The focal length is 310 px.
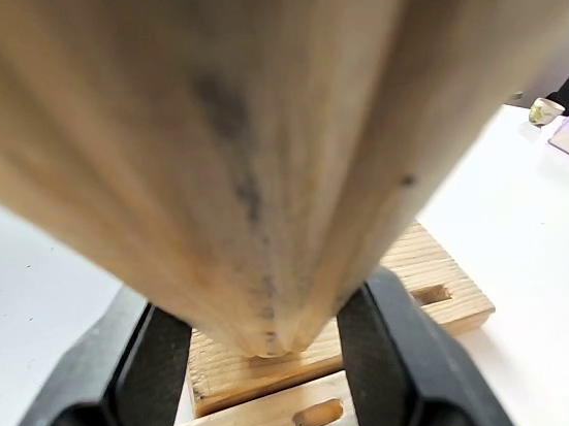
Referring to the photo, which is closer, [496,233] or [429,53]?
[429,53]

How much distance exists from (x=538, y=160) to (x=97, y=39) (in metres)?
0.615

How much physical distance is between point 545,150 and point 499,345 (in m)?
0.449

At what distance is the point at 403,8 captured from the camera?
3.5cm

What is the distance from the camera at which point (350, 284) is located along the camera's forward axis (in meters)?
0.069

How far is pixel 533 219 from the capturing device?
357mm

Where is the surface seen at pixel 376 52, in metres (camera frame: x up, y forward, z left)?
(0.018, 0.037, -0.010)

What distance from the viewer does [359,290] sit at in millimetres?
71

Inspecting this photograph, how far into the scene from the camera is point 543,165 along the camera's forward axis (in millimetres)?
481

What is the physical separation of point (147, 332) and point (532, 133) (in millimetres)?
705

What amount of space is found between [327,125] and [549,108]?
0.796 meters

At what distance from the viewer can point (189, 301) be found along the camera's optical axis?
66 millimetres

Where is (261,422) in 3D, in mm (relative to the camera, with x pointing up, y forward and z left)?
(-94, 133, 10)

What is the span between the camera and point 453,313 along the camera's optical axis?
0.652ft

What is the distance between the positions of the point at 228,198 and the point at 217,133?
0.033ft

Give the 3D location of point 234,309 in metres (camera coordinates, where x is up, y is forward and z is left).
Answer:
(-0.022, 0.069, 0.011)

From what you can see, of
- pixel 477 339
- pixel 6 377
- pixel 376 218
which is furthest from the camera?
pixel 477 339

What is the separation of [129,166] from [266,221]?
0.021 m

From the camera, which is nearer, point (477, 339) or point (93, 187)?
point (93, 187)

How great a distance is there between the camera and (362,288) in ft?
0.232

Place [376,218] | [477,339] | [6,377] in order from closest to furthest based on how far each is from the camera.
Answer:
[376,218]
[6,377]
[477,339]

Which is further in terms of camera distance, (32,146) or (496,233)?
(496,233)

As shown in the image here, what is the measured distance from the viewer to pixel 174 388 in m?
0.071
